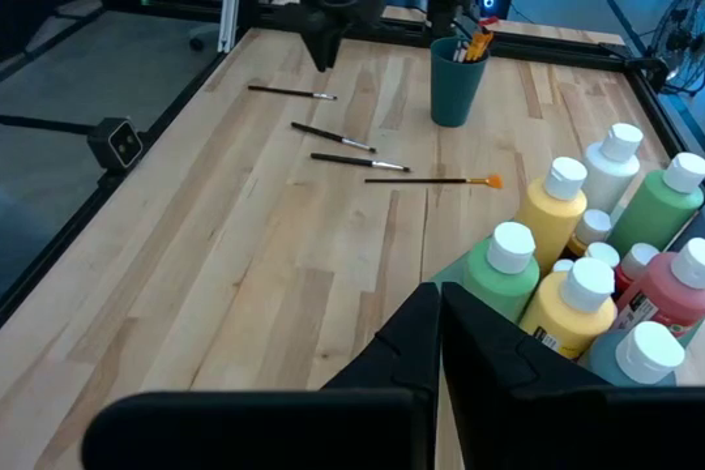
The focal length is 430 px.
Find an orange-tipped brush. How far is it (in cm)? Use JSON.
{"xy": [492, 182], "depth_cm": 55.6}
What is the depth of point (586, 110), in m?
0.704
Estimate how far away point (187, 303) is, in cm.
39.8
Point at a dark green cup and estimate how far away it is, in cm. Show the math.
Pixel: (454, 77)
Edge pixels: (431, 81), (479, 81)
Apparent size = 479 - 431 = 48 px
Real size ≈ 6.6 cm
Depth = focal length * real size / apparent size = 430 * 6.6 / 48 = 59.1 cm
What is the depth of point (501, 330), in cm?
7.7
